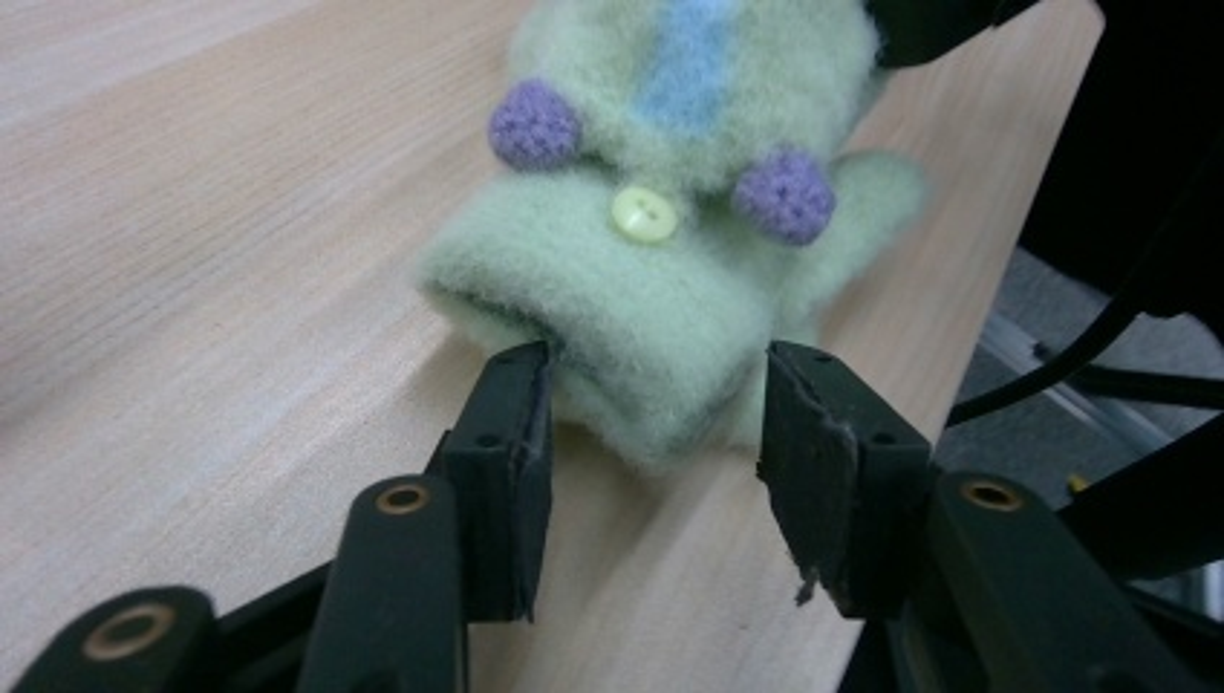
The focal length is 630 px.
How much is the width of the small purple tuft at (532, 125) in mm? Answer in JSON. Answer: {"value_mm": 15}
